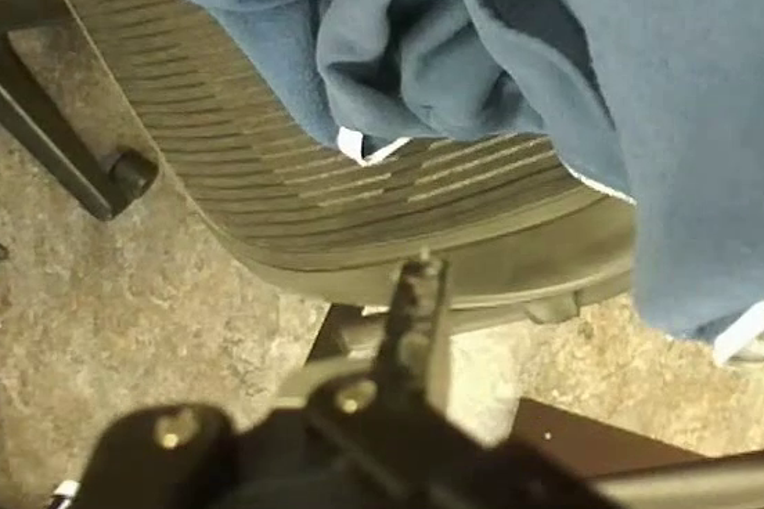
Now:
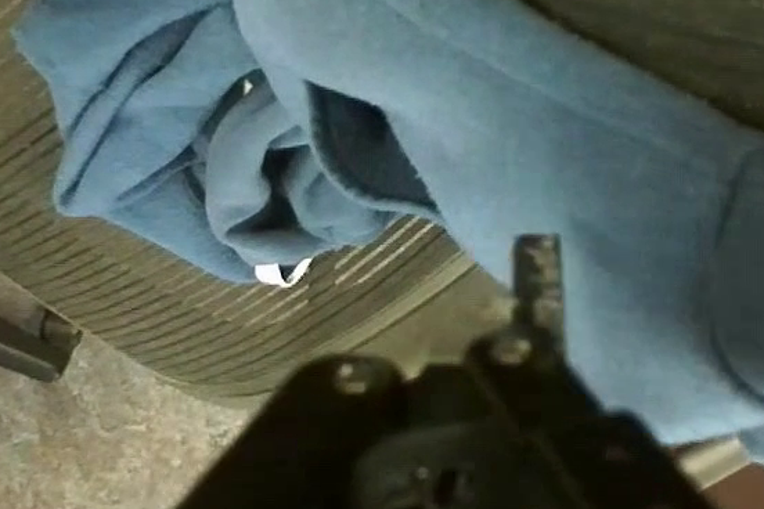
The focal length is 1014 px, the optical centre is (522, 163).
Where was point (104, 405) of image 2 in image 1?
[139, 268]
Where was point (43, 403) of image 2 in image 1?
[87, 243]
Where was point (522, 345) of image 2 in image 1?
on the gripper
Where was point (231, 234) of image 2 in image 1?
[332, 71]
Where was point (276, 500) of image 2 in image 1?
on the gripper
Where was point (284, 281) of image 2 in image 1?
[361, 158]
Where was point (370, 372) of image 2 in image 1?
on the gripper
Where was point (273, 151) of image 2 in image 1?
out of view
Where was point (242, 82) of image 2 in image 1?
out of view
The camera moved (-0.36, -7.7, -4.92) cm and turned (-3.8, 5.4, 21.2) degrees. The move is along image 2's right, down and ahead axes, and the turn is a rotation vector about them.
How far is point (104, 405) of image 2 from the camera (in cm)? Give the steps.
Same point in image 1: (139, 268)
Lens distortion: small
Corrected for the turn = (139, 268) rotated by (3.8, -5.4, -21.2) degrees = (86, 357)
Disparity in y = 357 − 405 = -48 px
Pixels from centre = 357 − 163 = 194 px
Depth = (focal length × move down − pixels from centre × move ahead) / disparity = (1014 × (-7.7) − 194 × (-4.92)) / (-48) = (-7807.8 − (-954.48)) / (-48) = -6853.32 / (-48) = 142.8 cm
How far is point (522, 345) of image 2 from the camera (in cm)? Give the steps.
Same point in image 1: it moves with the camera, so can't triangulate
Estimated depth ≈ 12.6 cm
